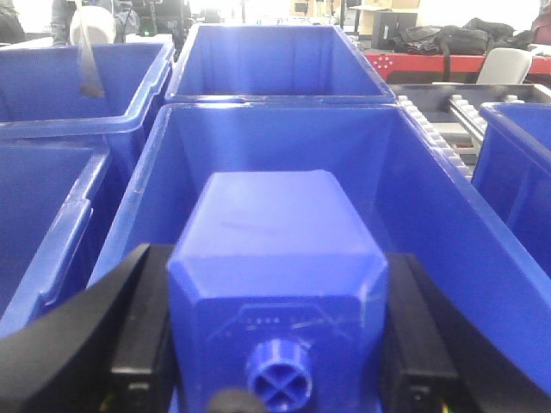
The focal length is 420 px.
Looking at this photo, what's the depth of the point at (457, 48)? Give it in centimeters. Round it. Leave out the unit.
180
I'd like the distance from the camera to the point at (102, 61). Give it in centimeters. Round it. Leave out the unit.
75
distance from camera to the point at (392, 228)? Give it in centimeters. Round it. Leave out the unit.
60
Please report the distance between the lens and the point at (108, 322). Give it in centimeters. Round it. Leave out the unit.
8
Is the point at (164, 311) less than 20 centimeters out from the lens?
yes
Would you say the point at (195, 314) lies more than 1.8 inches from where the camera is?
yes
